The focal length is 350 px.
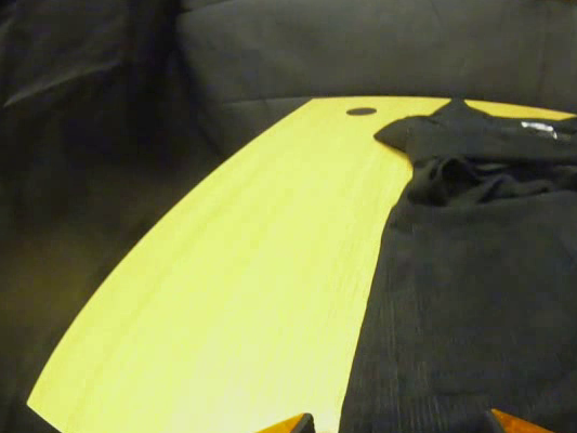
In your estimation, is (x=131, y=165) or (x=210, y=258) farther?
(x=131, y=165)

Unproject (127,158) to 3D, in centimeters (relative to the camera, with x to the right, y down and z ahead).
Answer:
(-36.0, -15.2, 68.4)

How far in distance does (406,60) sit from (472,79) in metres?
0.154

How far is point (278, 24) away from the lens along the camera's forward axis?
0.704 meters

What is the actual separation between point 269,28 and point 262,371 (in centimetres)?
82.3

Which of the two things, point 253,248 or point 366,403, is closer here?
point 366,403

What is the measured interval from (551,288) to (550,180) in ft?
0.465

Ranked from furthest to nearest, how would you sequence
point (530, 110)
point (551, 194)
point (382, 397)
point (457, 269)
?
point (530, 110) > point (551, 194) > point (457, 269) > point (382, 397)

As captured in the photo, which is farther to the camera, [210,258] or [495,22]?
[495,22]

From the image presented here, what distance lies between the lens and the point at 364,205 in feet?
0.910

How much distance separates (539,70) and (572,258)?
25.56 inches

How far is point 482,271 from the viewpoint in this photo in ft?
0.579

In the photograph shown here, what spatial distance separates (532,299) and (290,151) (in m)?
0.334

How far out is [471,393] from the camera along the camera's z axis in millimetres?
115

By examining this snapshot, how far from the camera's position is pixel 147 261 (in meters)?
0.274

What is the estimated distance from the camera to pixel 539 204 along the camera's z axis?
0.711 feet

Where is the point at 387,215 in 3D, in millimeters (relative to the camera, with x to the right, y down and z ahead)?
(76, -1, 258)

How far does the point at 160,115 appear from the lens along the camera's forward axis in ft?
2.590

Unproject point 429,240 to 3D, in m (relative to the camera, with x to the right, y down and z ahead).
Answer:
(0.092, 0.017, 0.211)

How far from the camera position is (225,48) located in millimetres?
779

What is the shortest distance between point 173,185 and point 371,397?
82.1 centimetres

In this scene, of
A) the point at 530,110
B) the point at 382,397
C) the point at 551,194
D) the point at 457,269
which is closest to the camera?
the point at 382,397

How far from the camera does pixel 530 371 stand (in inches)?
4.40
